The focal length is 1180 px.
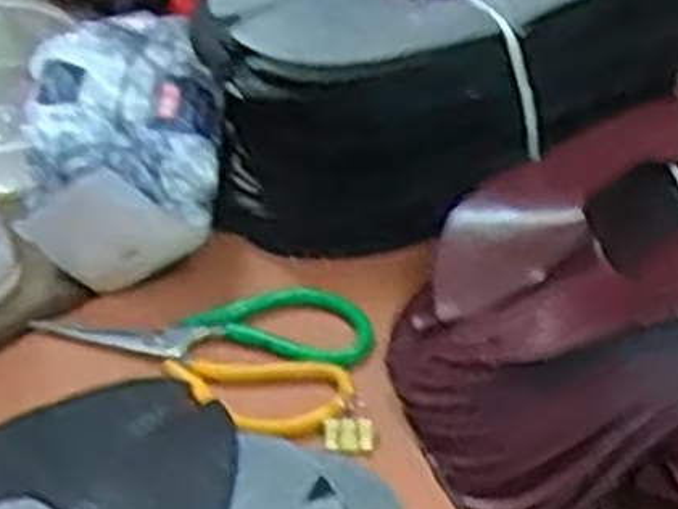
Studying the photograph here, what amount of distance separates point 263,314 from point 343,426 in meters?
0.10

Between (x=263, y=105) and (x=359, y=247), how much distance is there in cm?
10.7

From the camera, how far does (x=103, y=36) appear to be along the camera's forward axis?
30.54 inches

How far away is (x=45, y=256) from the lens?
2.422ft

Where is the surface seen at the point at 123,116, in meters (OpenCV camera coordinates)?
(-0.118, -0.078, 0.721)

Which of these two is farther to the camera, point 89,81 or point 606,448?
point 89,81

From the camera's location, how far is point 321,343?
0.71 m

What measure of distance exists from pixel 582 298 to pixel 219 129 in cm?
25.5

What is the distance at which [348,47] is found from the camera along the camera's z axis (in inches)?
26.54

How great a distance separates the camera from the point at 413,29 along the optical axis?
2.233ft

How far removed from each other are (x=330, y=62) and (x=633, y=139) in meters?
0.17

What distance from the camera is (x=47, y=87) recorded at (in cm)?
74.2

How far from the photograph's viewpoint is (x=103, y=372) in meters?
0.70

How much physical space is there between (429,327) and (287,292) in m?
0.10

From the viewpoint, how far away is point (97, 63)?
74.4cm

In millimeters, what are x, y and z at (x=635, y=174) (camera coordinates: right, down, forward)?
(173, -47, 677)

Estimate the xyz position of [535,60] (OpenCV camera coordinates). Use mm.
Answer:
(115, -114, 688)

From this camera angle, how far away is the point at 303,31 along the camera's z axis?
2.282 ft
